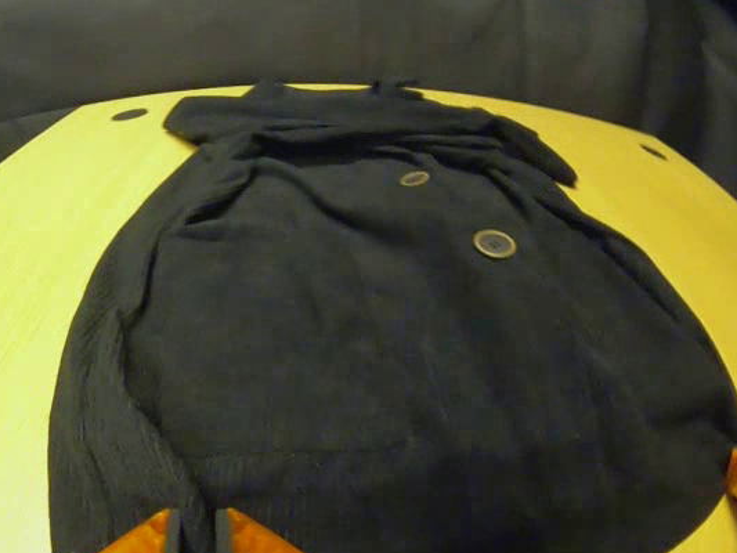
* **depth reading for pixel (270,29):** 60 centimetres
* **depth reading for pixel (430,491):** 13 centimetres
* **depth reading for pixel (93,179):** 31 centimetres
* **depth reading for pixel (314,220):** 25 centimetres
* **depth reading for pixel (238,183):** 28 centimetres
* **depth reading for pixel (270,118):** 36 centimetres
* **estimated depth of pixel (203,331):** 18 centimetres
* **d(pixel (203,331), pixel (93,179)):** 24 centimetres
